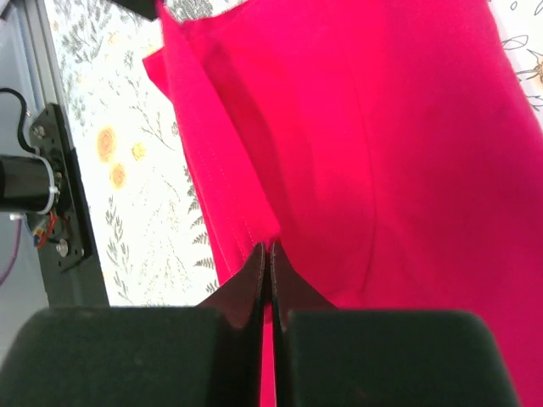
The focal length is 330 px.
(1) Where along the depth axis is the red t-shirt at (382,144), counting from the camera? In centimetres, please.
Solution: 17.9 centimetres
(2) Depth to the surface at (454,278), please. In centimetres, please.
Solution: 15.9 centimetres
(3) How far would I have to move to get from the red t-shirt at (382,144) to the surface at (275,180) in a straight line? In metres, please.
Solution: 0.068 metres
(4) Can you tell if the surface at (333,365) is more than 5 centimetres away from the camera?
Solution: No
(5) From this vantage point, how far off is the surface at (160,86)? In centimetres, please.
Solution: 27.0 centimetres
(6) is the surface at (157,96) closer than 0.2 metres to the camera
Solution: No
